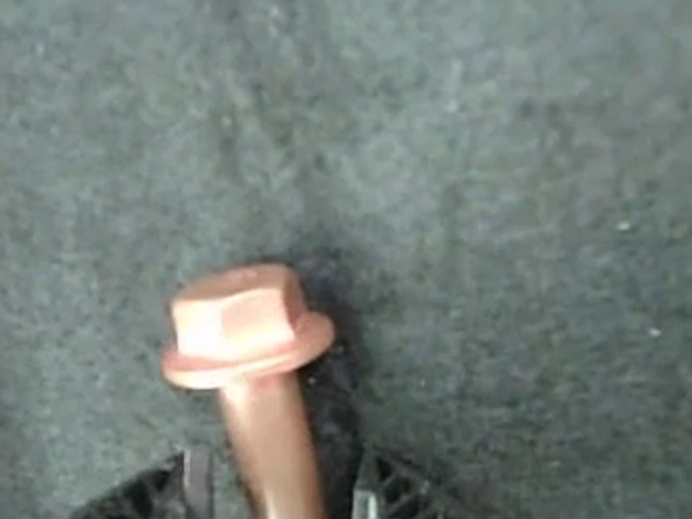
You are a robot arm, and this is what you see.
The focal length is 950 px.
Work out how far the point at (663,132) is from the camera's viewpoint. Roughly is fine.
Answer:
14 centimeters.
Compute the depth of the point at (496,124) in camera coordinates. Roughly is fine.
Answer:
Somewhere near 14 centimeters.
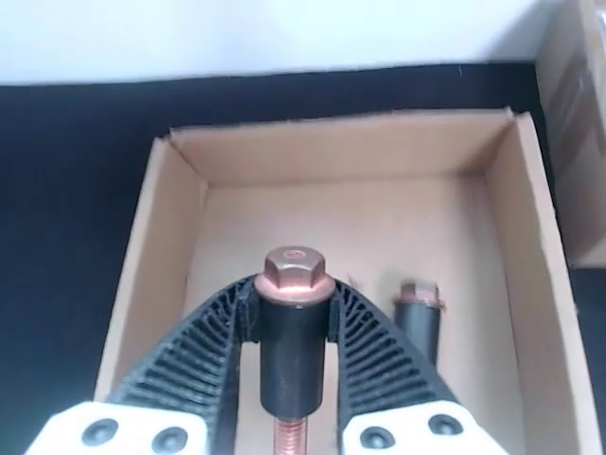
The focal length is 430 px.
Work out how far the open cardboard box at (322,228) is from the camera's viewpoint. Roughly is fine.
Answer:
21 centimeters.
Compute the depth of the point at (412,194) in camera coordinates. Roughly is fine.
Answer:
Somewhere near 20 centimeters.
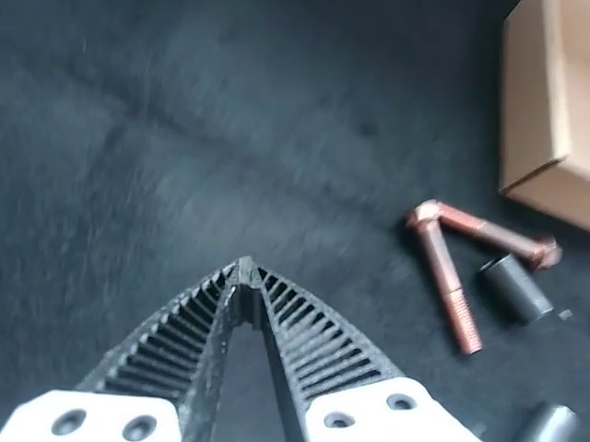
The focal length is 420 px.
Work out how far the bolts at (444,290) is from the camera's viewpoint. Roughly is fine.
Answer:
20 centimeters.
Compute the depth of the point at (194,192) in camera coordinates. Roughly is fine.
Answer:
Somewhere near 19 centimeters.
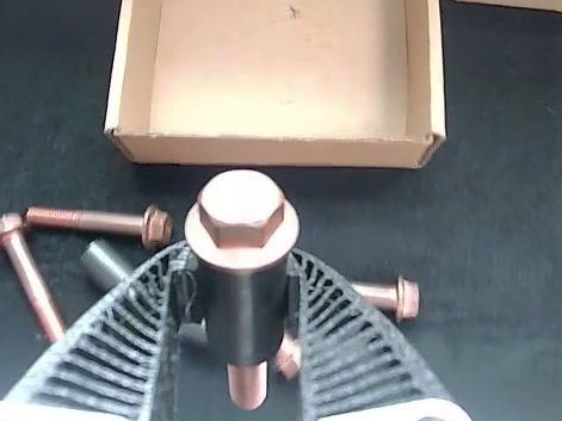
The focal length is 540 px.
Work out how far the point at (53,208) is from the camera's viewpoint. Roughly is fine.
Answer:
29 centimeters.
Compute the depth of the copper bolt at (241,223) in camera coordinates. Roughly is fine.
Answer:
Somewhere near 10 centimeters.
